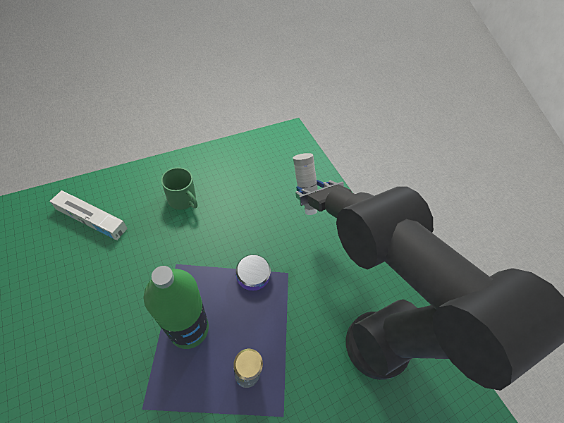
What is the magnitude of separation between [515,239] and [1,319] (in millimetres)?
2305

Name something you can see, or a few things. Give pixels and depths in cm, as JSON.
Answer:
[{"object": "box", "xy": [89, 215], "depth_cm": 84.1}, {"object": "bottle", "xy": [306, 176], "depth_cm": 77.5}, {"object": "can", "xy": [253, 272], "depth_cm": 80.7}]

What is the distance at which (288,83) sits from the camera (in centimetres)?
250.5

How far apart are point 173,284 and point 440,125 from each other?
2427 mm

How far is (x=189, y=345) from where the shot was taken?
0.71 m

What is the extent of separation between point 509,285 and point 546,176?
2.38m

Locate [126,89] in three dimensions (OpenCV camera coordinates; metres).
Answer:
(-1.064, -0.838, 2.286)

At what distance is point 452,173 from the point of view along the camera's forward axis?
2171mm

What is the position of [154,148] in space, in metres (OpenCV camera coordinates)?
(-0.771, -0.383, 2.024)

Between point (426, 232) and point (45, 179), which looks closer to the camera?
point (426, 232)

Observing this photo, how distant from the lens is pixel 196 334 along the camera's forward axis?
2.198 ft

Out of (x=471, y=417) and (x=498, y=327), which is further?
(x=471, y=417)

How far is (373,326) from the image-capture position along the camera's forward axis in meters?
0.66

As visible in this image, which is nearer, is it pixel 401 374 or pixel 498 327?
pixel 498 327

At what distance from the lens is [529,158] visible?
2.32m

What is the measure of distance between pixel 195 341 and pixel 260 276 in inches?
7.99

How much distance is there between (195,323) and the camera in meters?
0.62

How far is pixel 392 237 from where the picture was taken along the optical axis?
51.5cm
